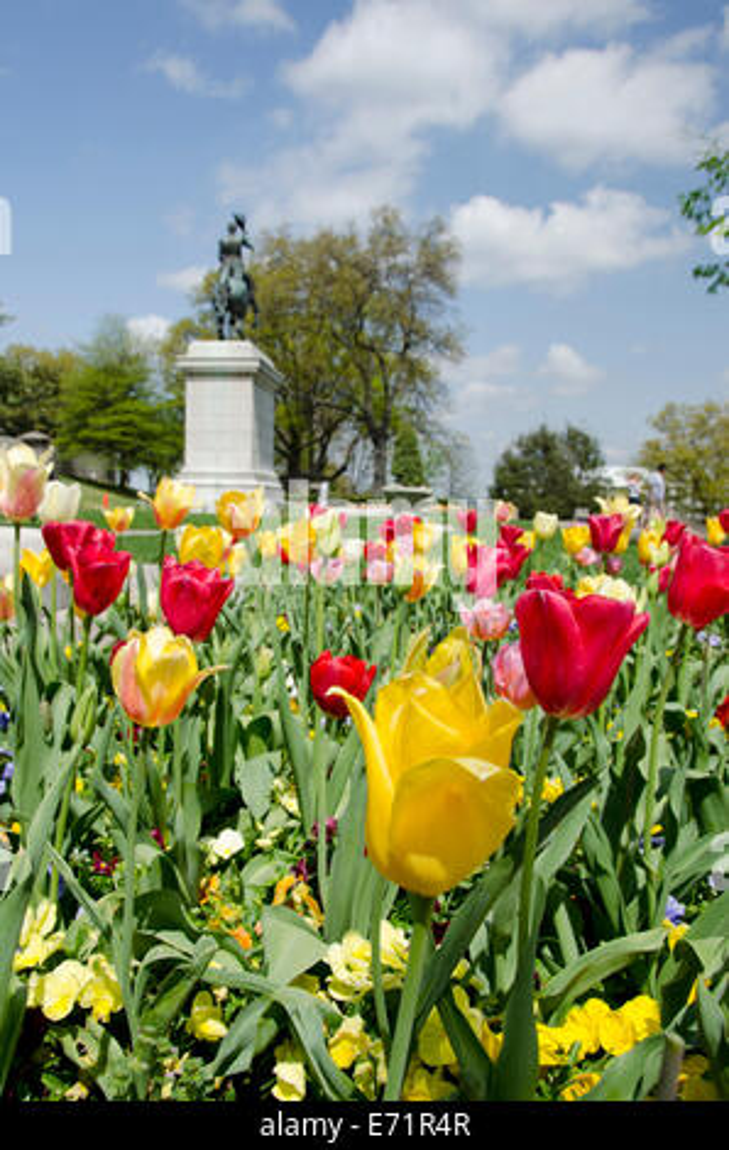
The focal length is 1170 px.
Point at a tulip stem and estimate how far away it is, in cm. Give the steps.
Location: (654, 757)
Edges: (651, 916), (681, 625)
Apparent span = √((681 - 651)² + (916 - 625)²) = 293 px
Physical span ≈ 17.2 cm
Depth = focal length × physical span / apparent span = 1170 × 17.2 / 293 = 68.7 cm
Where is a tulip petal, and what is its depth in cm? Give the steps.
Location: (373, 781)
Edges: (353, 696), (385, 872)
Apparent span = √((385 - 353)² + (872 - 696)²) = 179 px
Physical span ≈ 6.1 cm
Depth = focal length × physical span / apparent span = 1170 × 6.1 / 179 = 39.9 cm
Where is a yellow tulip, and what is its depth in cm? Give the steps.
Location: (436, 771)
Edges: (431, 896), (453, 632)
Apparent span = √((453 - 431)² + (896 - 632)²) = 265 px
Physical span ≈ 8.9 cm
Depth = focal length × physical span / apparent span = 1170 × 8.9 / 265 = 39.3 cm
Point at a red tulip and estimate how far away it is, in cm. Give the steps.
Location: (573, 647)
Edges: (556, 713), (588, 595)
Apparent span = √((588 - 556)² + (713 - 595)²) = 122 px
Physical span ≈ 4.8 cm
Depth = focal length × physical span / apparent span = 1170 × 4.8 / 122 = 46.0 cm
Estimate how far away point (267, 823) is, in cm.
85.8
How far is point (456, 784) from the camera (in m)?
0.38
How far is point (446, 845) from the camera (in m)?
0.39
